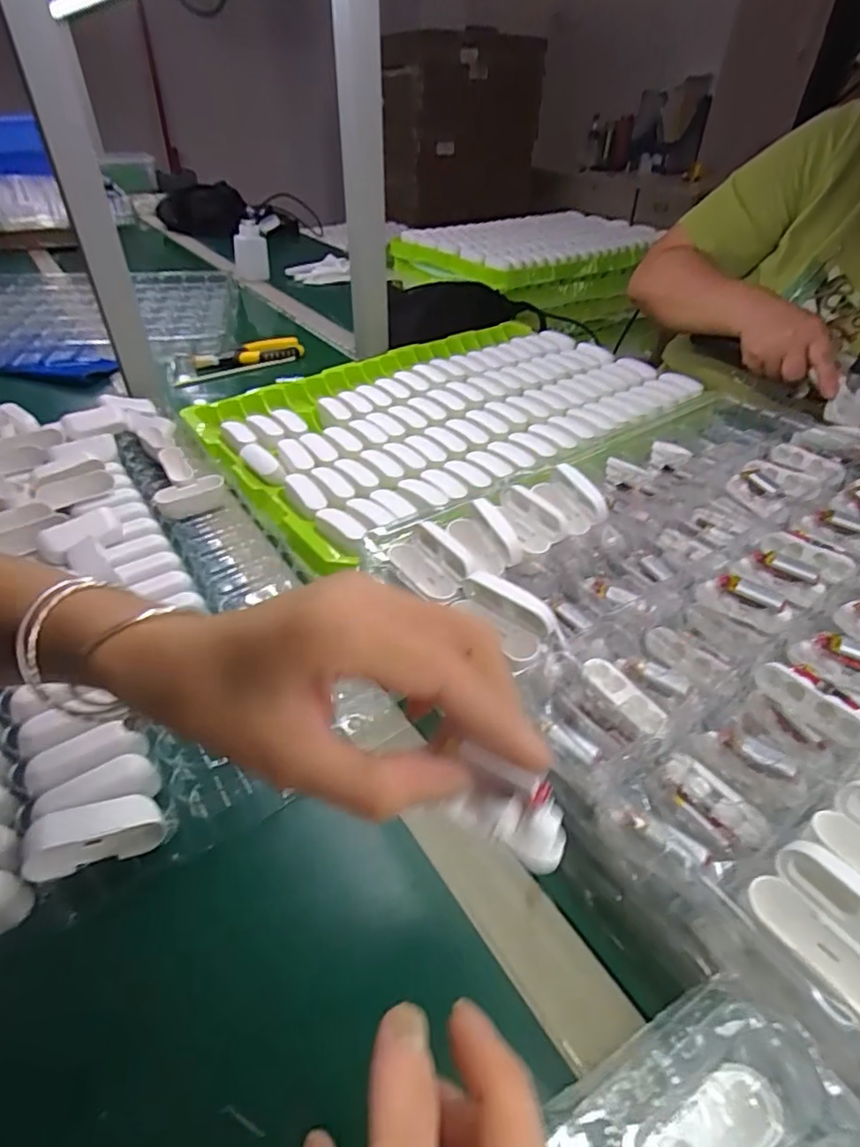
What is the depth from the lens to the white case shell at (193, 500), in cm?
56.2
